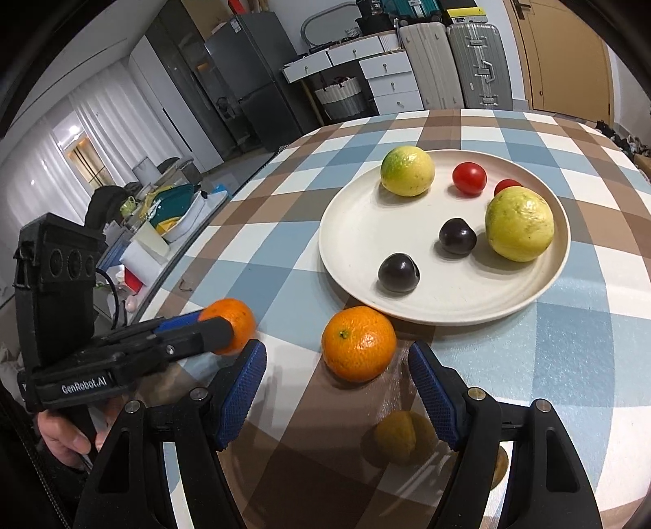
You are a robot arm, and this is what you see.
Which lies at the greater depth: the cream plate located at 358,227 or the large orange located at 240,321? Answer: cream plate
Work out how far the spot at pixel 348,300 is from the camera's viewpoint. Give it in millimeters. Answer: 178
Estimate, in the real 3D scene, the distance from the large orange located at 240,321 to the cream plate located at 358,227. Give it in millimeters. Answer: 127
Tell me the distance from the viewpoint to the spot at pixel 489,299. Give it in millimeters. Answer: 133
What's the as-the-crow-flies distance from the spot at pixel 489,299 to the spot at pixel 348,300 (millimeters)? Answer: 97
